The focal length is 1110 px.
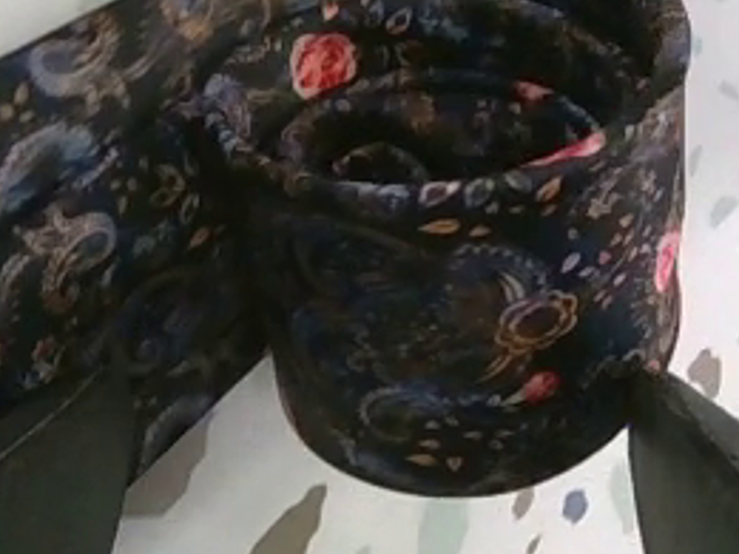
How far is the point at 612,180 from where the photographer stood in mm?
125

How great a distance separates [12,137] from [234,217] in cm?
2.9

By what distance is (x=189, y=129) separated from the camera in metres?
0.15

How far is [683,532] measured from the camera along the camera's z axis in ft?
0.39

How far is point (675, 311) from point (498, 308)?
0.04 meters

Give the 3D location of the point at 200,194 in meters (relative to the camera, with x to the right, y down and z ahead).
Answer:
(-0.023, -0.011, 0.154)

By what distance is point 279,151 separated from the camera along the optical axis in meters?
0.15

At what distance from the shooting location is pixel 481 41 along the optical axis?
6.38 inches

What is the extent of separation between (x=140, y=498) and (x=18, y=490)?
0.05 m

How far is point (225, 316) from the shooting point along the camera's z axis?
16.3cm

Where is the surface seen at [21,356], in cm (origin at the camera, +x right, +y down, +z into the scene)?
(-4.2, 1.0, 13.9)

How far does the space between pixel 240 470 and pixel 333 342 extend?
46 mm

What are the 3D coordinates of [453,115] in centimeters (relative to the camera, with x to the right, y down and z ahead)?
(1.2, -2.4, 16.3)

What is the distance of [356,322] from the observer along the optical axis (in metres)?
0.14

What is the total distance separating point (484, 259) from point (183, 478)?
0.224 ft

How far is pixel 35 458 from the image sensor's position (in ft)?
0.38

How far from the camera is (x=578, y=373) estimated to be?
14.0 centimetres
